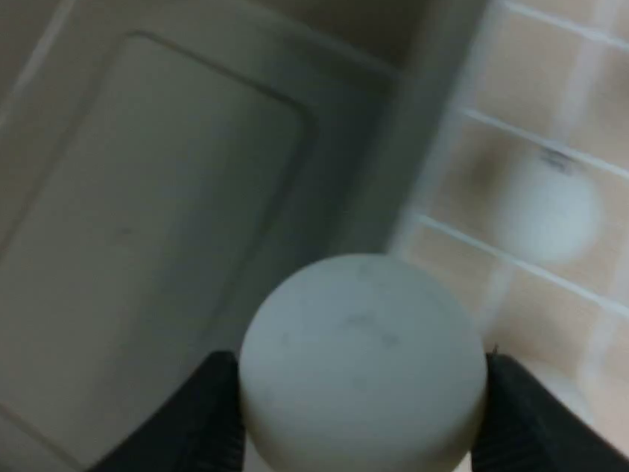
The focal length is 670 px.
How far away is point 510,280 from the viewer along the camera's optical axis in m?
0.254

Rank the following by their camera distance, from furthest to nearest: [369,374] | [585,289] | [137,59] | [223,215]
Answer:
[137,59]
[223,215]
[585,289]
[369,374]

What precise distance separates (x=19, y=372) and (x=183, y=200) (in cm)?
9.3

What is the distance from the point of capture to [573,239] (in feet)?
0.799

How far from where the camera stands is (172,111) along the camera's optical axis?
289 mm

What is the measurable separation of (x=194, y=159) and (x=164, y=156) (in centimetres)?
1.4

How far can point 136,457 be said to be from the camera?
0.083 meters

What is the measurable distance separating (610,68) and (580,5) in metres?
0.031

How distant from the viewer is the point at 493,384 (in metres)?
0.104

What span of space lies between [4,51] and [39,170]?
54 mm

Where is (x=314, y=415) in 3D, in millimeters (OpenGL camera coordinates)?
(0, -26, -96)

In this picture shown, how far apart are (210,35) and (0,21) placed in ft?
0.289

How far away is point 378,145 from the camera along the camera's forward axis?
26.5 cm

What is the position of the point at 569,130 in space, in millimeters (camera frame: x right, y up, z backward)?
(101, 42, -264)

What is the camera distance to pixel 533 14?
0.278m

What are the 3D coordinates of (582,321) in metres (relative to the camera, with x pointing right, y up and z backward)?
(0.100, -0.032, -0.247)

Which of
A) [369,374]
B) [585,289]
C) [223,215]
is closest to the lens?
[369,374]

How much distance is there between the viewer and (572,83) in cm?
26.8

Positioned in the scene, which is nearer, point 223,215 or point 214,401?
point 214,401

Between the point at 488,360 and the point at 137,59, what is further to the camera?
the point at 137,59

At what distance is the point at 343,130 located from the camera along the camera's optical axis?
0.271 metres

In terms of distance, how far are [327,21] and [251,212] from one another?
8.5 centimetres

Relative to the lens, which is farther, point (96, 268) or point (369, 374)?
point (96, 268)
